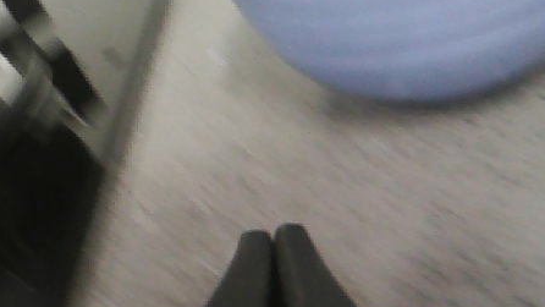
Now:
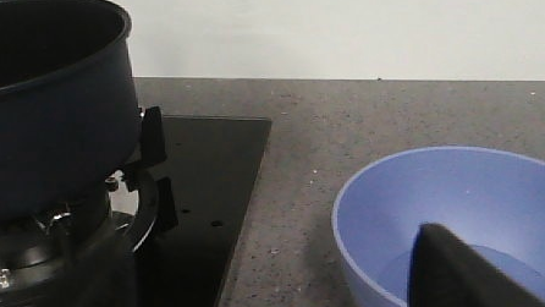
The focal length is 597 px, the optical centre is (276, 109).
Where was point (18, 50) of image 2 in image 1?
out of view
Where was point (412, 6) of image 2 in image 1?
out of view
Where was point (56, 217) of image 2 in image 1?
out of view
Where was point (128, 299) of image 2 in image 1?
on the gripper
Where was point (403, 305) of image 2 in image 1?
out of view
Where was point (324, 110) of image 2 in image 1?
out of view
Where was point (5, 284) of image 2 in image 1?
out of view
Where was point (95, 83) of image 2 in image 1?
out of view
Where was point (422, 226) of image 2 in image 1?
on the gripper
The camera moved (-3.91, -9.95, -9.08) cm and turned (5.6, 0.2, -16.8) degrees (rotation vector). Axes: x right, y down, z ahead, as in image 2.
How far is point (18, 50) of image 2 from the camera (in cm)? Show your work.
Match in image 1: out of view, so can't triangulate
Depth by eye ≈ 45.9 cm
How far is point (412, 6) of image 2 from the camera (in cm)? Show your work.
Match in image 1: out of view, so can't triangulate
Depth by eye ≈ 59.9 cm
